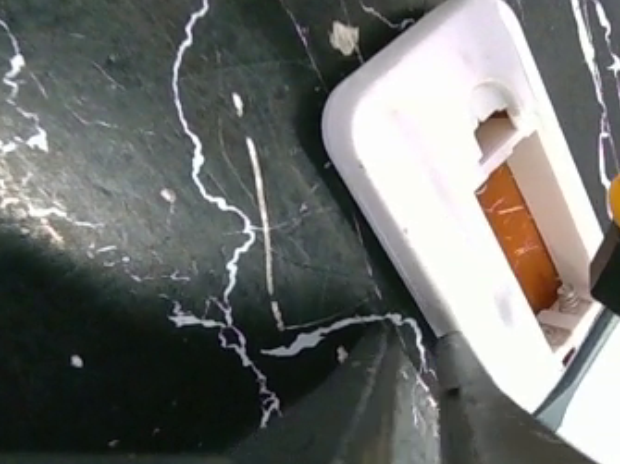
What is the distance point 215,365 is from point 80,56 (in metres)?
0.056

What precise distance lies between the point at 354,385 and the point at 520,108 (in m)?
0.073

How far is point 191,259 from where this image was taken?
12.8 cm

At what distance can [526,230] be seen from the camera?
15.8cm

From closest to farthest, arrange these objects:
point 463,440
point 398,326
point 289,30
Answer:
point 463,440 < point 289,30 < point 398,326

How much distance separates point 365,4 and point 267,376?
0.074 metres

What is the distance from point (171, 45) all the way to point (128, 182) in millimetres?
23

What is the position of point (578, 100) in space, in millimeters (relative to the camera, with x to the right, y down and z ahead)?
(69, -34, 180)

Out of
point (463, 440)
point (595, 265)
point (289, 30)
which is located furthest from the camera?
point (289, 30)

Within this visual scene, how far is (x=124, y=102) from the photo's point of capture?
0.120 m

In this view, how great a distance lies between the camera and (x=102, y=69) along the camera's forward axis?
0.118 meters

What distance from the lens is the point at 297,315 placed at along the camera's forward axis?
14.0 centimetres

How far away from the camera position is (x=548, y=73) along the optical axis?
0.567ft

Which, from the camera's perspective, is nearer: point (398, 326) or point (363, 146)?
point (363, 146)

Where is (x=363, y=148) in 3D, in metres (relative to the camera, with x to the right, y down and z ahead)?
(0.010, -0.015, 0.128)

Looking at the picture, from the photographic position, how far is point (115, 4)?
11.8 centimetres

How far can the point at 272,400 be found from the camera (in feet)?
0.457

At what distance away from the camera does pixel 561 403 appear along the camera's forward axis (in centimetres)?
15.8

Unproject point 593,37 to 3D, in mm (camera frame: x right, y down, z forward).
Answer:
(74, -51, 181)

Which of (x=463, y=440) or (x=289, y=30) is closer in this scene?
(x=463, y=440)

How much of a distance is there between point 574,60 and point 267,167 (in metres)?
0.093

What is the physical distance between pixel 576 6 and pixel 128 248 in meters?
0.126

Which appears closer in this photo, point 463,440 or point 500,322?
point 463,440
